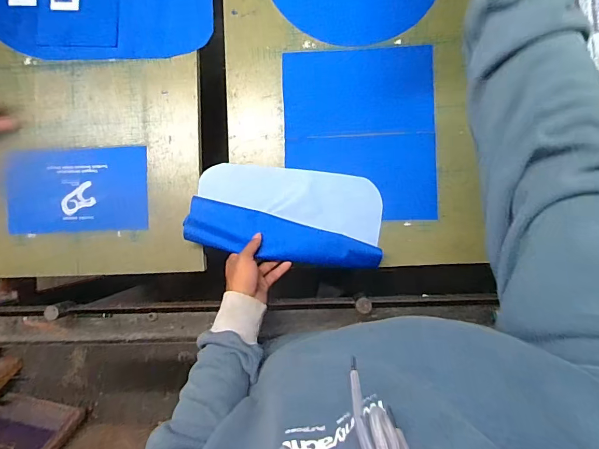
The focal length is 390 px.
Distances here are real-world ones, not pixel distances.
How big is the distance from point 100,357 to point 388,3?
1.531 meters

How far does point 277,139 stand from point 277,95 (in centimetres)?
7.6

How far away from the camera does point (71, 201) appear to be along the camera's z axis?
66.8 cm

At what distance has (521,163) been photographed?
1.149 feet

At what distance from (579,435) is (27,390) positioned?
1.659 meters

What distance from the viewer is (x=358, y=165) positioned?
2.246 ft

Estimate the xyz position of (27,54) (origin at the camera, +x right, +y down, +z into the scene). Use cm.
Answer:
(-48.3, -30.2, 66.9)

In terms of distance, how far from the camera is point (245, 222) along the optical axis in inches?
25.16

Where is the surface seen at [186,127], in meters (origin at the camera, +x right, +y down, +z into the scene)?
(-0.196, -0.169, 0.666)

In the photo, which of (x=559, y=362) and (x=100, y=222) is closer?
(x=559, y=362)

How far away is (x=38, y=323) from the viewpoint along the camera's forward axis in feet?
2.183

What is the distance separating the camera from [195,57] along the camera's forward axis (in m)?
0.667

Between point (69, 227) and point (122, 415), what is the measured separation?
1028 mm

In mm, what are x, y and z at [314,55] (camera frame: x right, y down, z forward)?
(25, -291, 667)

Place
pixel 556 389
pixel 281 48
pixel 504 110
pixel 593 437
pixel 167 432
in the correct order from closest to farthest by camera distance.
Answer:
1. pixel 593 437
2. pixel 556 389
3. pixel 504 110
4. pixel 167 432
5. pixel 281 48

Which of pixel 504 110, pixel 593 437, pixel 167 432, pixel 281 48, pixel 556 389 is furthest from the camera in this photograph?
pixel 281 48

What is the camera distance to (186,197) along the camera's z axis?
664mm

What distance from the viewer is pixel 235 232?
2.077 feet

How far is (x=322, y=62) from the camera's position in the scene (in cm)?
67.1

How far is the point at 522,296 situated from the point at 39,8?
33.72 inches

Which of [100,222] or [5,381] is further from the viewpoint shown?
[5,381]

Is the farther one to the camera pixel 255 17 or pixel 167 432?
pixel 255 17
